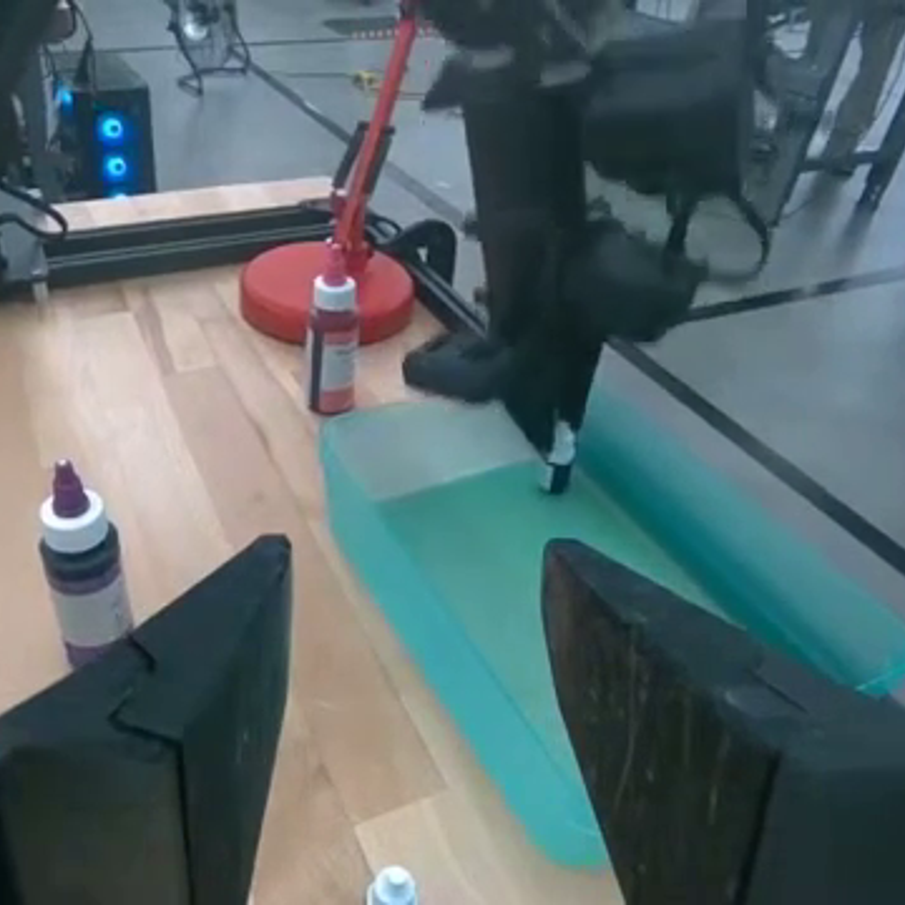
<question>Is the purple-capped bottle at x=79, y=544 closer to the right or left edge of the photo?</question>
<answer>left</answer>
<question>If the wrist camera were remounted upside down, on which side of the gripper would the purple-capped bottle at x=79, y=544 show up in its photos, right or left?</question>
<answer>right</answer>
